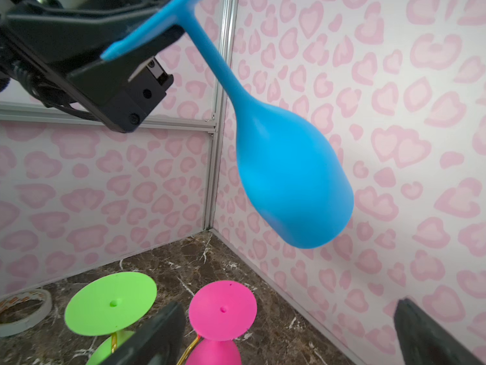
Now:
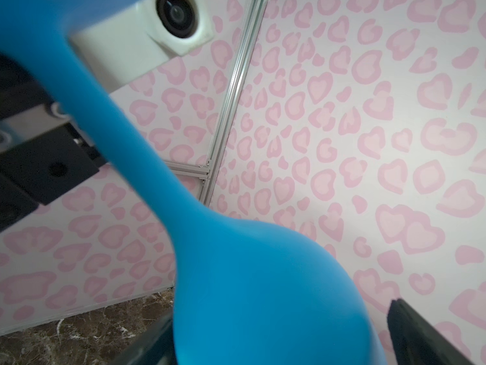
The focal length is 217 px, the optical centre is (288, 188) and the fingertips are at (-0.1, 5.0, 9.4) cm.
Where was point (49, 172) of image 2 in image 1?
[144, 96]
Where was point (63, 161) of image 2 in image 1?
[149, 88]
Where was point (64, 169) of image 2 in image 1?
[150, 93]
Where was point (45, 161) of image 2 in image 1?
[141, 89]
